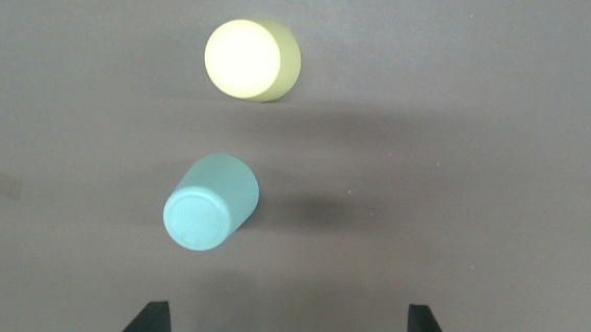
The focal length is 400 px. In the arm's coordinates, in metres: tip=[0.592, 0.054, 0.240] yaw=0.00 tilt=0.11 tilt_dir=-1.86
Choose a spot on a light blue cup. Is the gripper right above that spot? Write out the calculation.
Light blue cup: at (216, 196)
Going straight down, the gripper lands at: (314, 174)
Gap right in the image ≈ -0.075 m
Gap up in the image ≈ 0.001 m
Image right, in the arm's axes = (cos(yaw), sin(yaw)) = (cos(0.00), sin(0.00)) = (1.000, 0.000)
Image up, in the arm's axes = (-sin(yaw), cos(yaw)) = (0.000, 1.000)
Move = gap right * image right + gap up * image up = -0.075 * (1.000, 0.000) + 0.001 * (0.000, 1.000) = (-0.075, 0.001) m
Target = tip + move = (0.592, 0.054) + (-0.075, 0.001) = (0.517, 0.055) m
Length of the move = sqrt((-0.075)^2 + 0.001^2) = 0.075 m
Lined up (within 0.02 m)? 0.075 >= 0.02, so no
